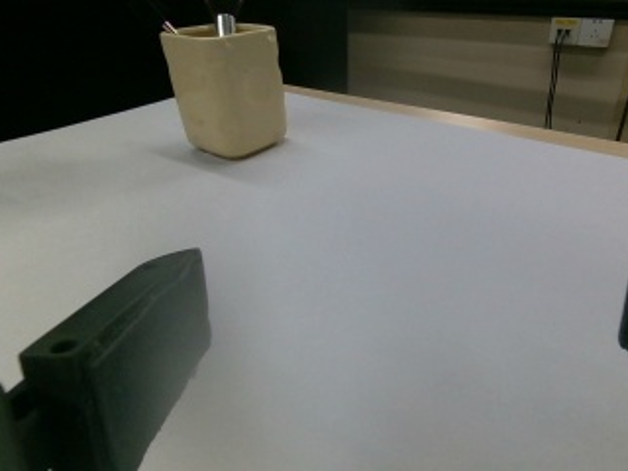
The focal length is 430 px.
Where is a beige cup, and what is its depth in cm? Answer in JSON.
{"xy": [226, 77], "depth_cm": 36.1}
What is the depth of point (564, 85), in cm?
134.9
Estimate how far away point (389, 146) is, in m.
0.421
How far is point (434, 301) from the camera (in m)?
0.229
